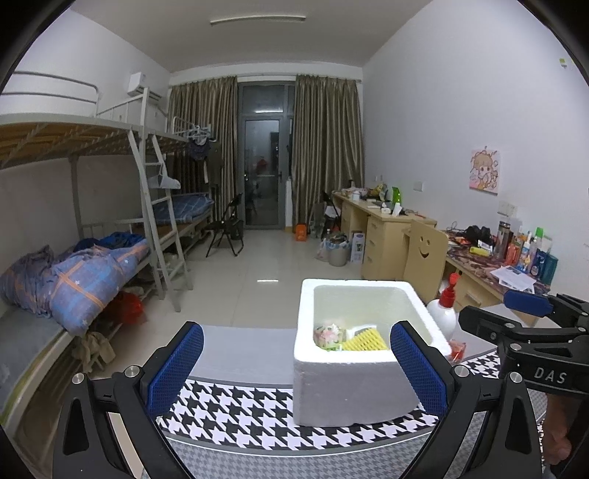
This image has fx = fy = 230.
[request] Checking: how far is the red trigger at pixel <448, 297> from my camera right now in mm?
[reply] 287
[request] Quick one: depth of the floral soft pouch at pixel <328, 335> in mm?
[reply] 342
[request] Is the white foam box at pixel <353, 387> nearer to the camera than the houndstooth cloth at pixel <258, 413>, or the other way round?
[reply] white foam box
